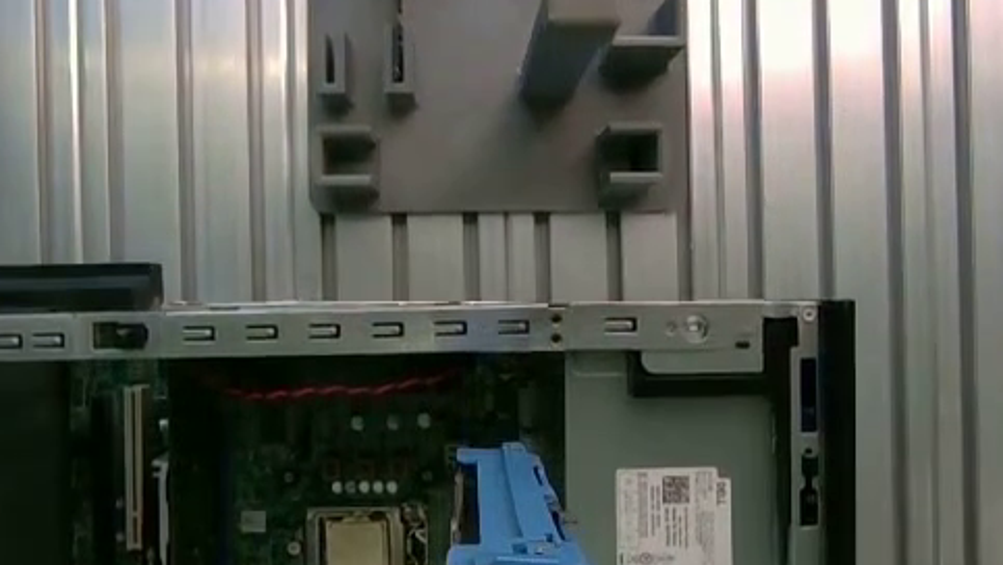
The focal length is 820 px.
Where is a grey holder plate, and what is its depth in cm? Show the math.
Position in the image: (528, 84)
Endpoints: (310, 11), (682, 6)
Apparent span = sqrt((682 - 310)^2 + (11 - 6)^2) = 372 px
Actual span ≈ 19.9 cm
Depth = focal length * actual span / apparent span = 820 * 19.9 / 372 = 43.9 cm
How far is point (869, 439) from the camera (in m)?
0.458
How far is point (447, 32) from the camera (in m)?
0.449
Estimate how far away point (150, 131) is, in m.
0.456
